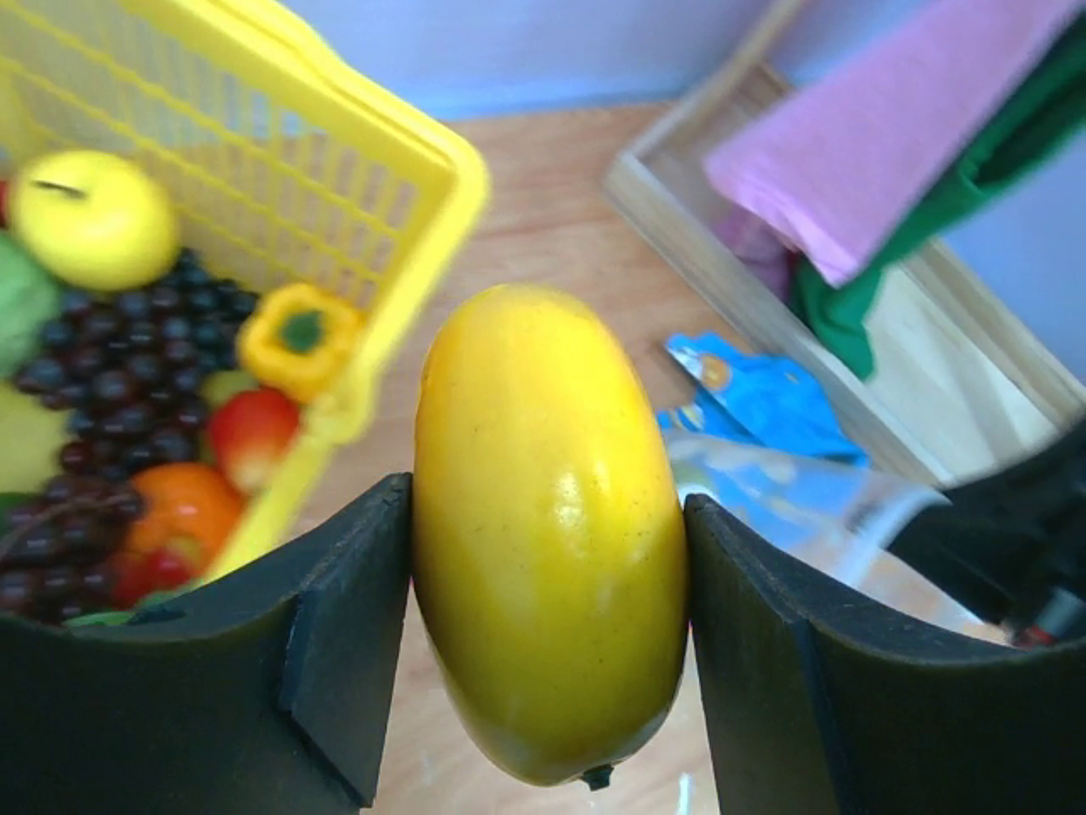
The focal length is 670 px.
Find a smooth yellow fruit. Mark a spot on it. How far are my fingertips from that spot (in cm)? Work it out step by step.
Where the fingertips would meet: at (550, 496), depth ≈ 14.9 cm
Smooth yellow fruit: at (547, 528), depth ≈ 11.2 cm
Ahead = object depth − fingertip depth = 11.2 − 14.9 = -3.7 cm
Right of the fingertips ≈ 0.0 cm
Down from the fingertips ≈ 0.1 cm
Straight-line distance = √(ahead² + right² + down²) = √((-3.7)² + 0.0² + 0.1²) = 3.7 cm
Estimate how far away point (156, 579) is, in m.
0.348
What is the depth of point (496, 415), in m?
0.124
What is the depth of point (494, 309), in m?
0.142
